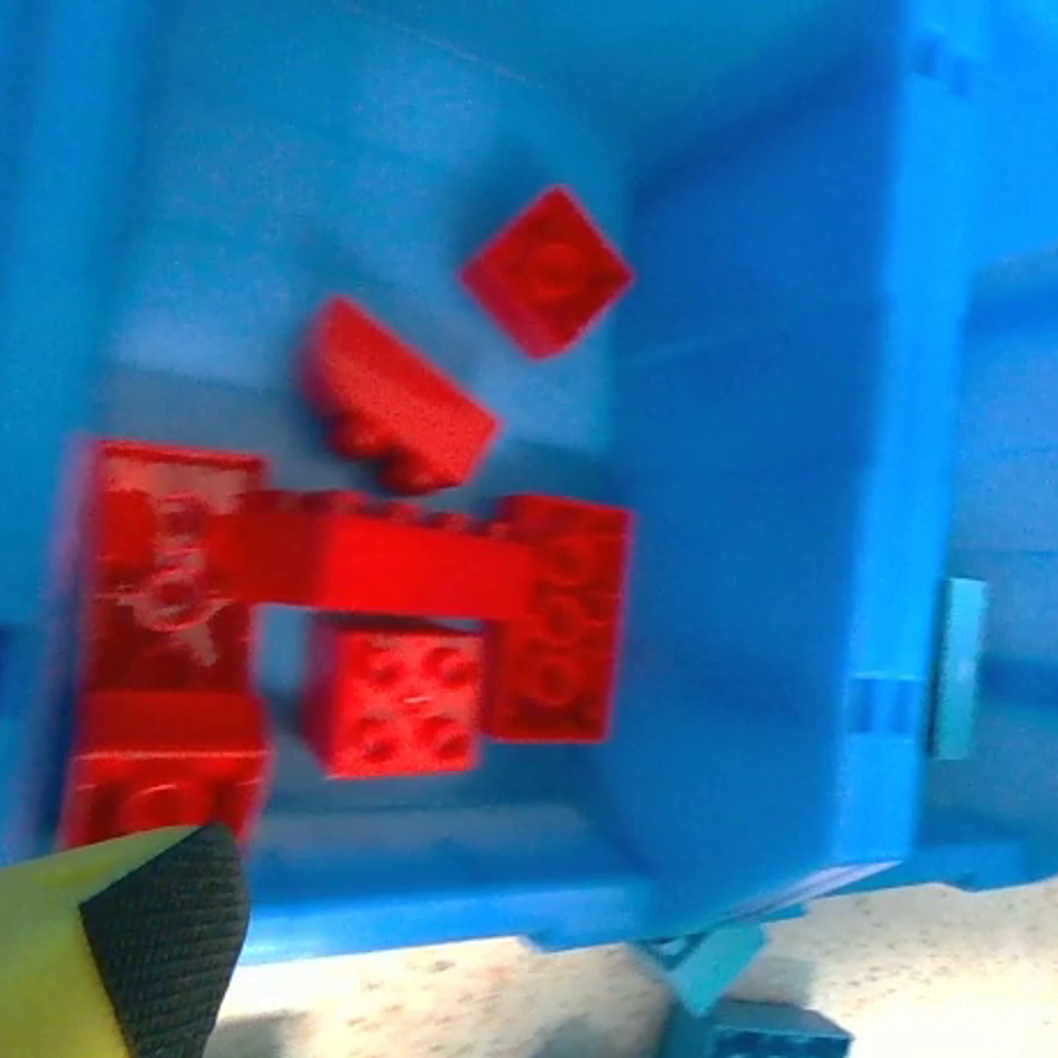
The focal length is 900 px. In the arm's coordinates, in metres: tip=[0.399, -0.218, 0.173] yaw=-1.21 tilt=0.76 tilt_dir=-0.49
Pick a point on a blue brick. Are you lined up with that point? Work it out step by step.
Blue brick: at (756, 1049)
Where the gripper would land if it went straight down: (347, 708)
Gap right in the picture ≈ 0.135 m
Gap up in the picture ≈ -0.125 m
Picture right, in the arm's axes = (cos(yaw), sin(yaw)) = (cos(-1.21), sin(-1.21)) = (0.353, -0.936)
Picture up, in the arm's axes = (-sin(yaw), cos(yaw)) = (0.936, 0.353)
Move = gap right × picture right + gap up × picture up = 0.135 × (0.353, -0.936) + (-0.125) × (0.936, 0.353) = (-0.069, -0.170) m
Goal = tip + move = (0.399, -0.218) + (-0.069, -0.170) = (0.330, -0.388) m
Distance to move = √((-0.069)² + (-0.170)²) = 0.183 m
Lined up (within 0.02 m)? 0.183 ≥ 0.02, so no
